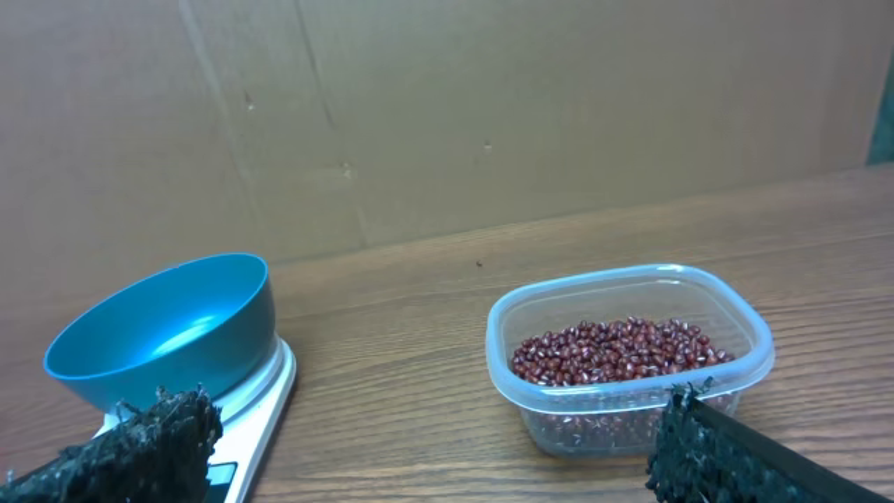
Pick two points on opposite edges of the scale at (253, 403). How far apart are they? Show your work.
Actual size ≈ 4.2 cm
Edge pixels: (222, 410), (273, 432)
Size in the image = sqrt((273 - 222)^2 + (432 - 410)^2) = 56 px
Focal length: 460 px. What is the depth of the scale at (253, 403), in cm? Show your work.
Depth = focal length * actual size / size in the image = 460 * 4.2 / 56 = 34.5 cm
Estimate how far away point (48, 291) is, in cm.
71.2
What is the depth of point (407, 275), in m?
0.550
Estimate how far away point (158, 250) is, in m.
0.671
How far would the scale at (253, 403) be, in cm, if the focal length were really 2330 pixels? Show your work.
Depth = focal length * actual size / size in the image = 2330 * 4.2 / 56 = 174.8 cm
